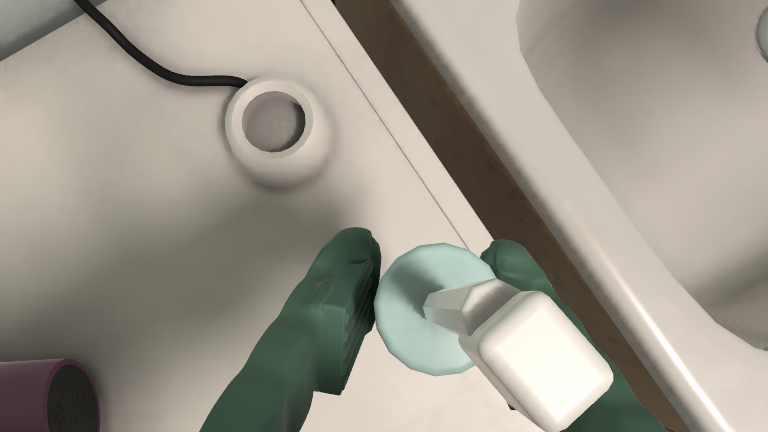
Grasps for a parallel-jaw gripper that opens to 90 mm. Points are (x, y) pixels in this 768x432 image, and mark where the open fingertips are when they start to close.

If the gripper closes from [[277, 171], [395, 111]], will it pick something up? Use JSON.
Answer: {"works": false, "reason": "finger_hits_object"}

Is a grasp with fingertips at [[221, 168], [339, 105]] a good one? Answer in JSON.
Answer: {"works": true}

